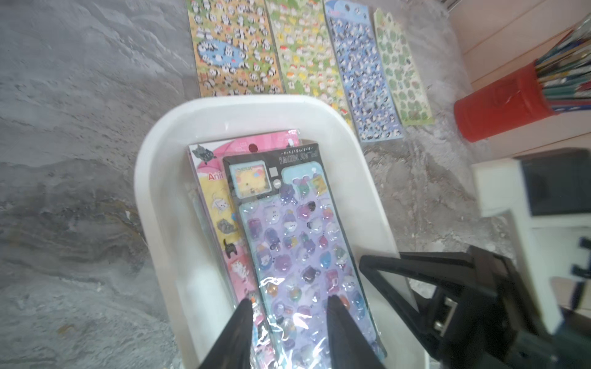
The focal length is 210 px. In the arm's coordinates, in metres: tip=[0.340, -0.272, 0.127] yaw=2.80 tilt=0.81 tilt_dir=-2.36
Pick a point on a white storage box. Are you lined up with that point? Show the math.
White storage box: pixel (212, 118)
Where the gripper would land if lowered vertically: (255, 282)
Error right in the picture ≈ -0.040 m
Error up in the picture ≈ 0.103 m
Picture right, in the arm's axes = (cos(yaw), sin(yaw)) = (cos(2.80), sin(2.80)) = (-0.942, 0.335)
Picture up, in the arm's axes = (-sin(yaw), cos(yaw)) = (-0.335, -0.942)
Move = error right × picture right + error up × picture up = -0.040 × (-0.942, 0.335) + 0.103 × (-0.335, -0.942) = (0.003, -0.110) m
New position = tip + move = (0.340, -0.272) + (0.003, -0.110) = (0.343, -0.382) m
Length of the move = √(0.003² + (-0.110)²) = 0.110 m
Lined up (within 0.02 m)? 0.110 ≥ 0.02, so no
